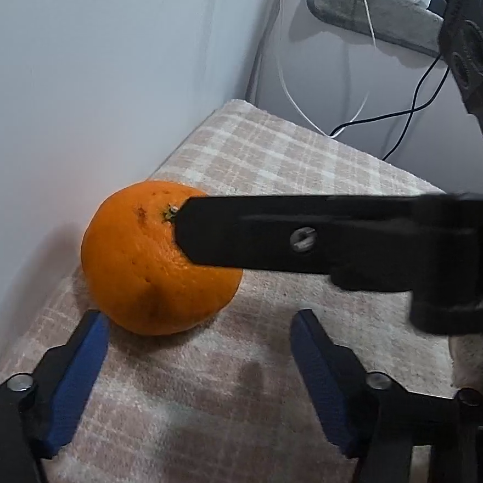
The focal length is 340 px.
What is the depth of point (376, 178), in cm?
29.7
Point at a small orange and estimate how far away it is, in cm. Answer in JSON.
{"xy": [140, 277], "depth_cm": 12.0}
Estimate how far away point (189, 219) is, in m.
0.095
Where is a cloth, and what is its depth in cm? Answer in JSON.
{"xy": [198, 463], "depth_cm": 10.7}
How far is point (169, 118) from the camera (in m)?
0.230
